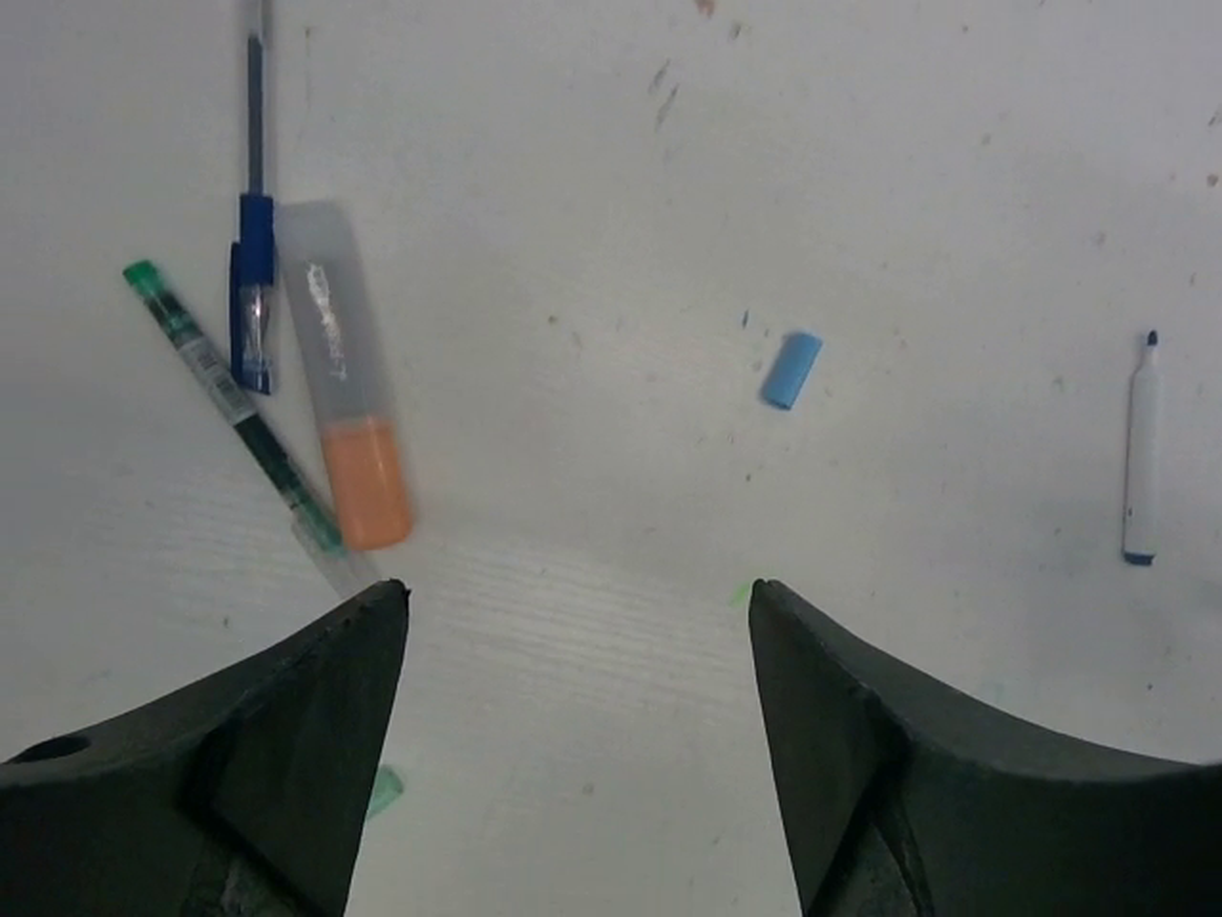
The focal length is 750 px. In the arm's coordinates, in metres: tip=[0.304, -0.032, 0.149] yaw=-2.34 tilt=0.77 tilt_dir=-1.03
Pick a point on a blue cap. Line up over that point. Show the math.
Blue cap: at (783, 386)
Where the gripper would land: (510, 491)
Gap right in the picture ≈ 0.108 m
Gap up in the picture ≈ 0.039 m
Picture right, in the arm's axes = (cos(yaw), sin(yaw)) = (cos(-2.34), sin(-2.34)) = (-0.696, -0.718)
Picture up, in the arm's axes = (-sin(yaw), cos(yaw)) = (0.718, -0.696)
Move = gap right × picture right + gap up × picture up = 0.108 × (-0.696, -0.718) + 0.039 × (0.718, -0.696) = (-0.047, -0.105) m
Goal = tip + move = (0.304, -0.032) + (-0.047, -0.105) = (0.257, -0.137) m
Length of the move = √((-0.047)² + (-0.105)²) = 0.115 m
Lined up before the move (within 0.02 m)? 0.115 ≥ 0.02, so no
